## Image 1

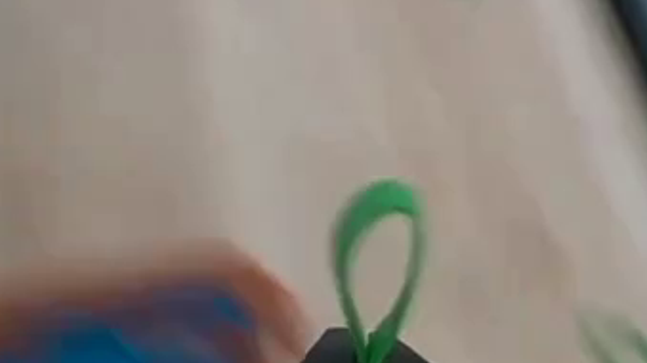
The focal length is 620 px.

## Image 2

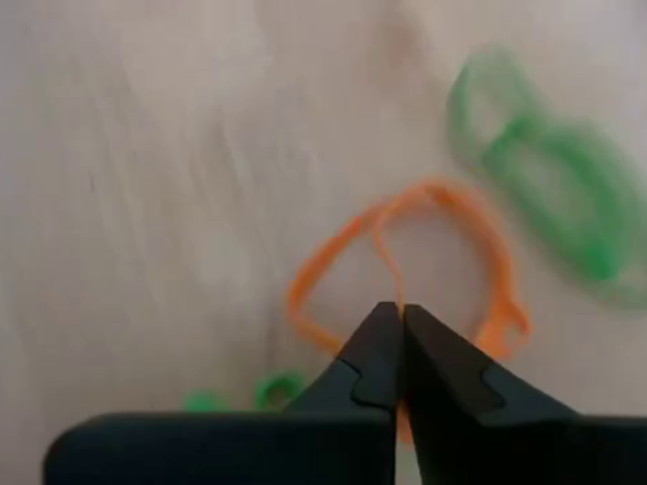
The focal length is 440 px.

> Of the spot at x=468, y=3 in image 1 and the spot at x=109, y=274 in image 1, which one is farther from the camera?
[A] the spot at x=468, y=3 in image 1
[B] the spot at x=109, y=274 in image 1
A
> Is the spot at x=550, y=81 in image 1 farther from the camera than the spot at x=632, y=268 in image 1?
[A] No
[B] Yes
B
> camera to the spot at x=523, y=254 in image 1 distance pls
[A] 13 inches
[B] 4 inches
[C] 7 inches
A
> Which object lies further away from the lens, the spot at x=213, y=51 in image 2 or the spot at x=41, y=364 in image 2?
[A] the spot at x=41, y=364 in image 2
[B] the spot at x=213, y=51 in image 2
B
